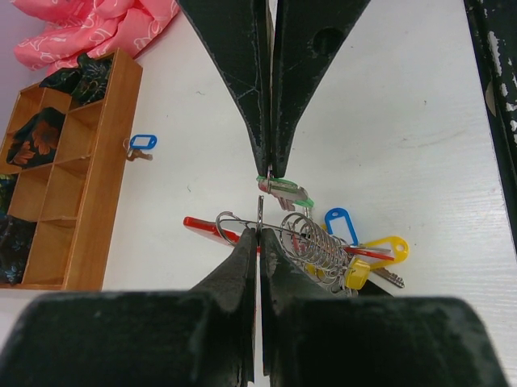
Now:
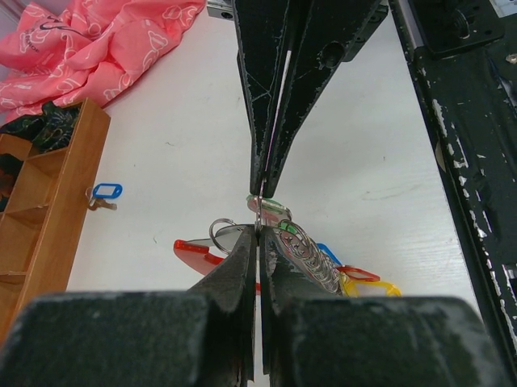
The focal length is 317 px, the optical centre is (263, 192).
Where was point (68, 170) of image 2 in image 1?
[105, 122]
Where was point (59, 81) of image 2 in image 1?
[91, 32]
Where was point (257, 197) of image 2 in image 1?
moved
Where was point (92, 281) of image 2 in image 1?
[134, 227]
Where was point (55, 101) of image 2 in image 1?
[89, 53]
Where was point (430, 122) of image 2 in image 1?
[482, 59]
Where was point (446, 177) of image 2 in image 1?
[495, 122]
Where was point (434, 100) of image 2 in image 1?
[490, 32]
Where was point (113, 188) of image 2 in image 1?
[148, 139]
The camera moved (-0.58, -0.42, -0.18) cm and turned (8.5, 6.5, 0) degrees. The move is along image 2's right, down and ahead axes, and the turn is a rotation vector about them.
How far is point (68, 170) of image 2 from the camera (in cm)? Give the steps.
In image 1: (105, 122)
Lens distortion: small
Corrected for the turn = (105, 122) rotated by (-8.5, -6.5, 0) degrees = (61, 167)
Parallax in x = 61 - 68 = -7 px, too small to triangulate
Depth by eye ≈ 40.6 cm
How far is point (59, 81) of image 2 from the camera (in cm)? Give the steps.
In image 1: (91, 32)
Lens distortion: small
Corrected for the turn = (91, 32) rotated by (-8.5, -6.5, 0) degrees = (54, 79)
Parallax in x = 54 - 59 = -5 px, too small to triangulate
Depth by eye ≈ 50.1 cm
